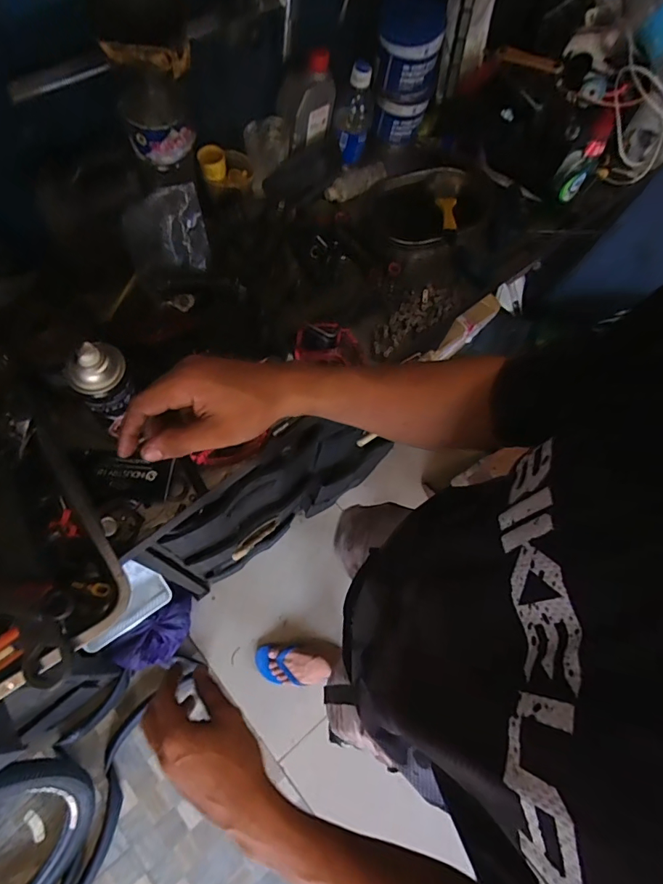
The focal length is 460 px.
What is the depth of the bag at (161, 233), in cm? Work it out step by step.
Edges: (189, 181), (189, 273)
Physical span ≈ 12.8 cm
Span in pixels = 273 - 181 = 92 px
Depth = focal length × physical span / span in pixels = 460 × 12.8 / 92 = 64.0 cm
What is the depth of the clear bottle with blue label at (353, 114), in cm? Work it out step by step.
Edges: (357, 60), (349, 167)
Physical span ≈ 17.3 cm
Span in pixels = √((357 - 349)² + (167 - 60)²) = 107 px
Depth = focal length × physical span / span in pixels = 460 × 17.3 / 107 = 74.4 cm
